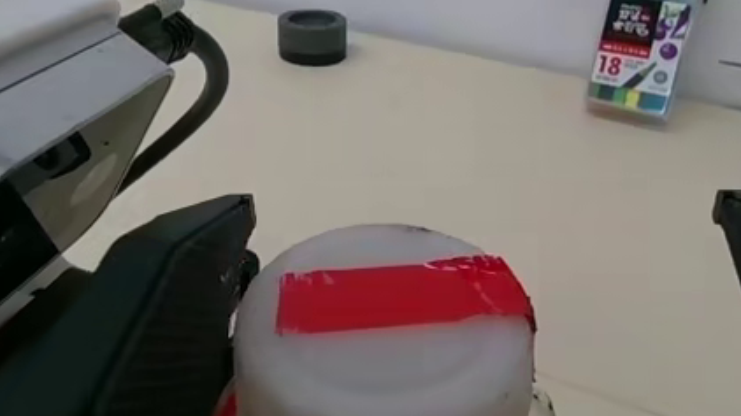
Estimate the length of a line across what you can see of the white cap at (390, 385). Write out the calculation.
Physical span ~ 3.6 cm
Edges: (237, 385), (531, 385)
Span in the image = 531 - 237 = 294 px
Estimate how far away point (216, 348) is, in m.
0.081
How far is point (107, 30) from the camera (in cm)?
11.5
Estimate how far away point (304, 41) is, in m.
0.641
